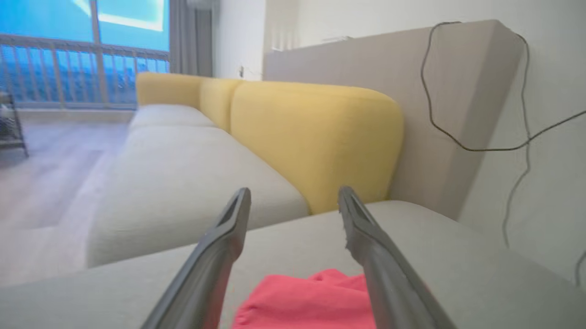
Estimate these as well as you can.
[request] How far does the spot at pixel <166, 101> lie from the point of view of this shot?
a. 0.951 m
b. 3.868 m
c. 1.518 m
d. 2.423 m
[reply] d.
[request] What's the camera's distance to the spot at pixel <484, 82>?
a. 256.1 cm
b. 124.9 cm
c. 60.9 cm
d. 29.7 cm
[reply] c.
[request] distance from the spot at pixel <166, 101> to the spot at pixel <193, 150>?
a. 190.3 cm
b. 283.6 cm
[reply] a.
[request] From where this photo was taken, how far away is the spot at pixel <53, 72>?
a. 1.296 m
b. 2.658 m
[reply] b.
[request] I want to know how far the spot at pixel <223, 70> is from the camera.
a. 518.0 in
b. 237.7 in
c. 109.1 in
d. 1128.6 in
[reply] c.
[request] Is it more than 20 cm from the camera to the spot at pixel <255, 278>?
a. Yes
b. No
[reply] a.
